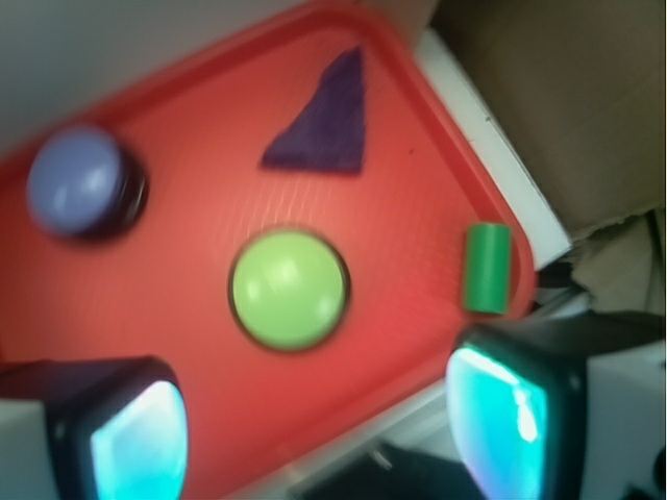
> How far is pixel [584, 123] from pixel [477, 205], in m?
0.094
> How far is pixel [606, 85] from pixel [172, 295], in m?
0.336
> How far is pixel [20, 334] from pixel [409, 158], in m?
0.342
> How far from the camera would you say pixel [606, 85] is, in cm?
20.4
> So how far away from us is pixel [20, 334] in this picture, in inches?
9.9
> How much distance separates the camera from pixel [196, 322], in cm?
25.7
